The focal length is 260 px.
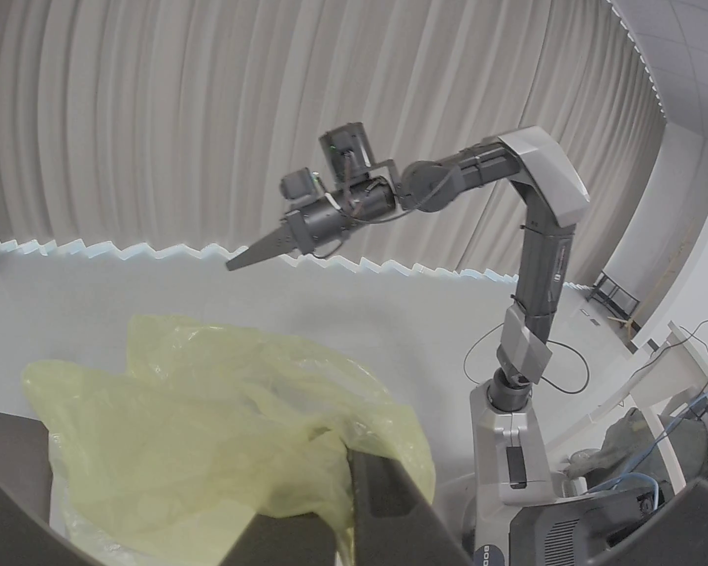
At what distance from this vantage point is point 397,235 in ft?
5.342

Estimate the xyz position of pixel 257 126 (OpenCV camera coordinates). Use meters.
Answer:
(-0.442, -0.739, 1.034)

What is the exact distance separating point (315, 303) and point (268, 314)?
24.7 cm

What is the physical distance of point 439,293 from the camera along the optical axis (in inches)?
64.39

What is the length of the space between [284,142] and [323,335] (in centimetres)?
92.0

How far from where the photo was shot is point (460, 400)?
0.980 meters

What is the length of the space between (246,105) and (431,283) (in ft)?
4.920

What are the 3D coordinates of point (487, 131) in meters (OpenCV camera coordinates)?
(0.757, -0.845, 1.216)

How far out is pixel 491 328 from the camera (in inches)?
56.95

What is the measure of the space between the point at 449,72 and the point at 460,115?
23.4cm

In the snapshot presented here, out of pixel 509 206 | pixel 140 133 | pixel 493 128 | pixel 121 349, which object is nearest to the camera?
pixel 121 349

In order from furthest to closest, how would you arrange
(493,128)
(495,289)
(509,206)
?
(495,289) > (509,206) > (493,128)

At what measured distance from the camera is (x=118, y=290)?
0.905m

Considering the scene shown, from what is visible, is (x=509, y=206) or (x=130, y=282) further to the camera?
(x=509, y=206)

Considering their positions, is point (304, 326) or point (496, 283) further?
point (496, 283)

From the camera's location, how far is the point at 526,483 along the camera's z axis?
13.82 inches

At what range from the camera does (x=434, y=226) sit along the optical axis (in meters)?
1.644

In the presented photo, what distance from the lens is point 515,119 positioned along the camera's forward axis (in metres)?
1.178

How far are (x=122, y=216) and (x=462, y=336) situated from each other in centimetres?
194.2

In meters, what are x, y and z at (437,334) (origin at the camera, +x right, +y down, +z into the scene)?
(0.439, 0.266, 1.294)

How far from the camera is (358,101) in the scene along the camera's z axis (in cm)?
106.4

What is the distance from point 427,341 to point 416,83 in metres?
1.283

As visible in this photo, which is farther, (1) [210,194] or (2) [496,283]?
(2) [496,283]
